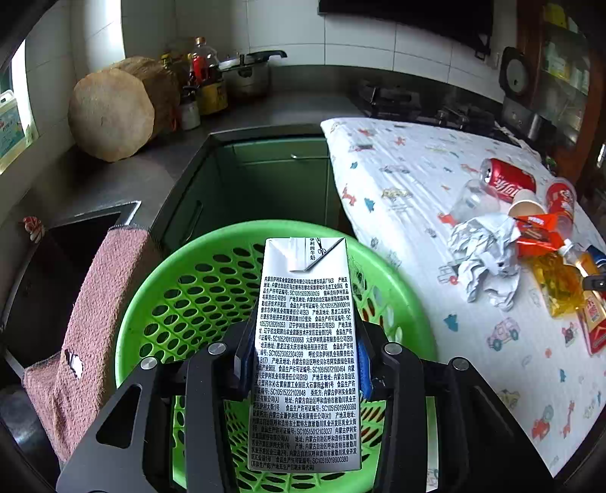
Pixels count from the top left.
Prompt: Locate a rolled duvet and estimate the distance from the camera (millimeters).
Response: Rolled duvet not visible.

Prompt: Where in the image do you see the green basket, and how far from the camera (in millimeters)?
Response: (170,303), 212 millimetres

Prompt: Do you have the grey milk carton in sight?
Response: Yes.

